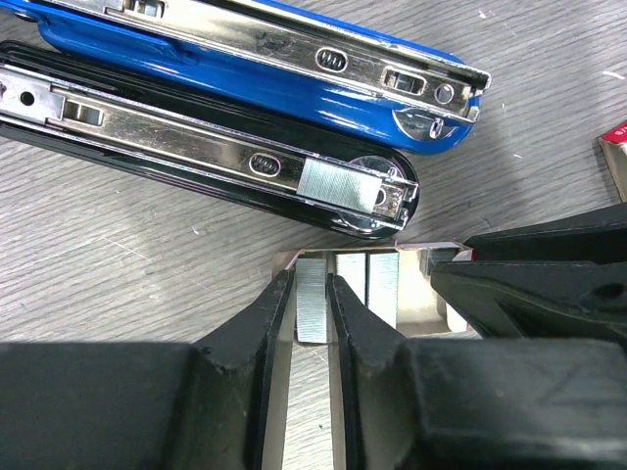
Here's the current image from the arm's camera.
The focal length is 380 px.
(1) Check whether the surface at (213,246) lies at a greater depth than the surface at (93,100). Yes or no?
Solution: Yes.
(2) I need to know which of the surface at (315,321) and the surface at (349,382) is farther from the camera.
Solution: The surface at (315,321).
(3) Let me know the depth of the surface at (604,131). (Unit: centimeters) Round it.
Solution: About 16cm.
